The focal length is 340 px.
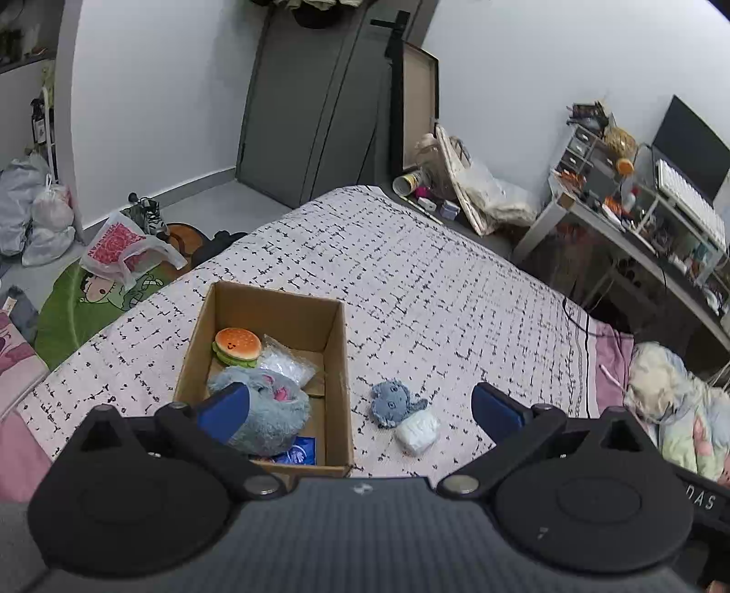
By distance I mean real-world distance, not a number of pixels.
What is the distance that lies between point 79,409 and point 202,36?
139.7cm

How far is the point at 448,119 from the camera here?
1081mm

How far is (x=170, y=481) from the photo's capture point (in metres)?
0.054

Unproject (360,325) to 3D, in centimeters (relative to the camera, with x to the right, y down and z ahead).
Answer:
(-0.2, 2.9, 48.5)

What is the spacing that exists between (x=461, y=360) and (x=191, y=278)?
415 millimetres

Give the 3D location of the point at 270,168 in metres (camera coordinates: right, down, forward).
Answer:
(-0.451, -0.673, 1.541)

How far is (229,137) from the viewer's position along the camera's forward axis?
4.748 ft

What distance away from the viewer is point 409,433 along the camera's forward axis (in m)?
0.348

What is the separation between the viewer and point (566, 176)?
2.706 ft

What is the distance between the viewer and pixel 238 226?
53.85 inches

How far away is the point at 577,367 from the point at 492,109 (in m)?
0.917

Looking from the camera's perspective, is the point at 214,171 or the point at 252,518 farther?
the point at 214,171

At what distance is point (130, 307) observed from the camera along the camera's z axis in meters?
0.886

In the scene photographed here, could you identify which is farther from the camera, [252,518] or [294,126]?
[294,126]

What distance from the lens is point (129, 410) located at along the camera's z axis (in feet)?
0.967

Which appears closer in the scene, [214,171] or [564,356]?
[564,356]

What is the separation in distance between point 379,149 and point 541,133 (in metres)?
0.587

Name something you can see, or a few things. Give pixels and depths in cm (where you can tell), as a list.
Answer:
- dark grey wardrobe [315,101]: 126.2 cm
- green rug [87,306]: 82.5 cm
- monitor [689,146]
- grey floor [192,201]: 139.8 cm
- cluttered white desk [639,215]: 79.2 cm
- bed [411,274]: 62.1 cm
